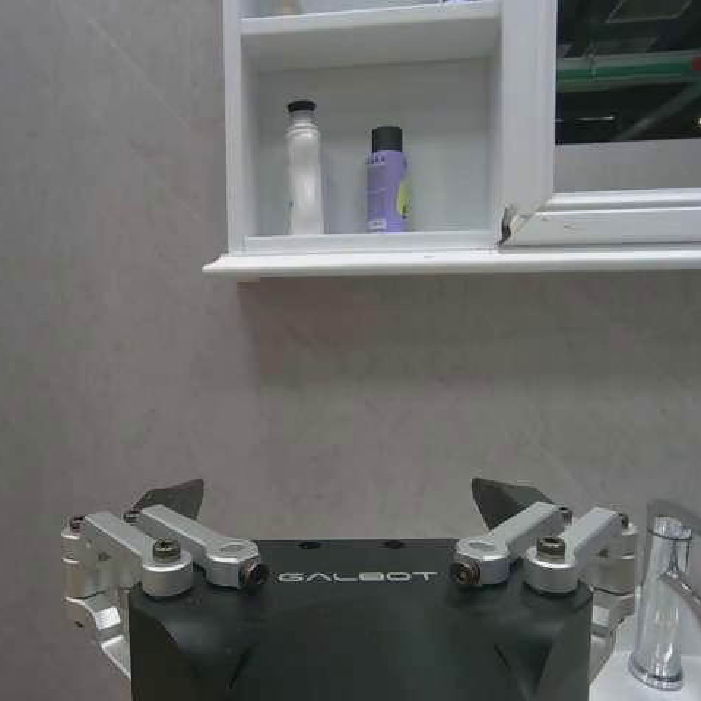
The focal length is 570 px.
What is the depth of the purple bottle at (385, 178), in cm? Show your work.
Physical size ≈ 4.2 cm
Endpoints: (367, 178), (405, 178)
Apparent size = 405 - 367 = 38 px
Depth = focal length * physical size / apparent size = 570 * 4.2 / 38 = 63.0 cm
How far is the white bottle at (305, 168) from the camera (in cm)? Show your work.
Physical size ≈ 14.4 cm
Endpoints: (303, 101), (307, 234)
Apparent size = sqrt((307 - 303)^2 + (234 - 101)^2) = 133 px
Depth = focal length * physical size / apparent size = 570 * 14.4 / 133 = 61.7 cm
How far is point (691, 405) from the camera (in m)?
0.65
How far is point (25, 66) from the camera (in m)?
0.73
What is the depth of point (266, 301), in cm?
71.0
